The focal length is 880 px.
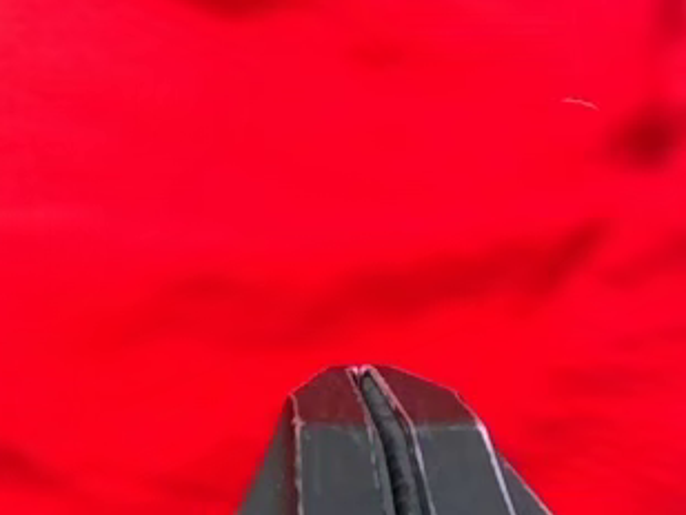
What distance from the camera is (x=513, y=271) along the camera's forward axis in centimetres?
12.7

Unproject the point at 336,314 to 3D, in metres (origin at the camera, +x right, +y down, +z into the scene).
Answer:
(-0.001, 0.008, 0.123)

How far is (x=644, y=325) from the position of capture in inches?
4.25

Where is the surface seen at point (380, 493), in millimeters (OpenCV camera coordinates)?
(3, 18, 67)

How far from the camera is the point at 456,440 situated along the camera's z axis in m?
0.073

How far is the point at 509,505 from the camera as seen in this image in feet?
0.227

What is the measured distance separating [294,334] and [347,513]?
0.202ft

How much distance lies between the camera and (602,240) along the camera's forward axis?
113 mm

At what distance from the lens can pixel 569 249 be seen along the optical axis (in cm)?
12.9

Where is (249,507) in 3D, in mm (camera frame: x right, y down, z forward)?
(-7, 18, 62)

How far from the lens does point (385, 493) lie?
0.221ft

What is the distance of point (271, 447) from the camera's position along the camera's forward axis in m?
0.066

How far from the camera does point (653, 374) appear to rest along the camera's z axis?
104 mm
